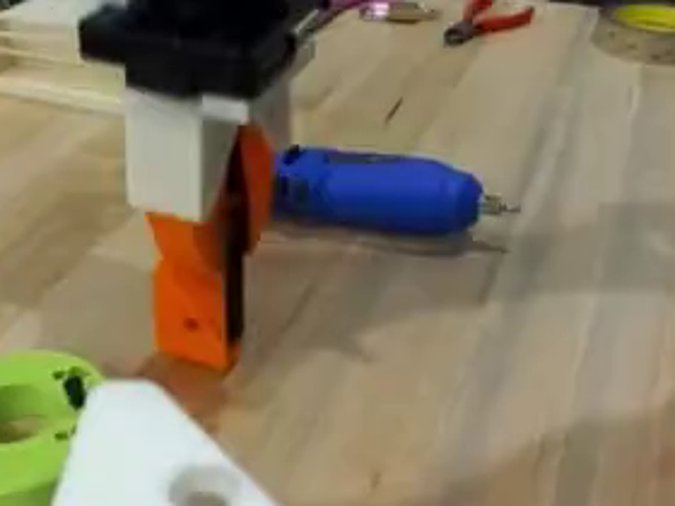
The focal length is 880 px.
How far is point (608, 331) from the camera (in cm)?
46.0
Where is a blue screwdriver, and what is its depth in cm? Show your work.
Pixel: (401, 193)
Edge pixels: (391, 233), (398, 156)
Apparent size = √((398 - 391)² + (233 - 156)²) = 77 px
Physical size ≈ 4.6 cm
Distance = focal length × physical size / apparent size = 880 × 4.6 / 77 = 52.6 cm
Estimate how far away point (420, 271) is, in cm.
50.3
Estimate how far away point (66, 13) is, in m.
0.726
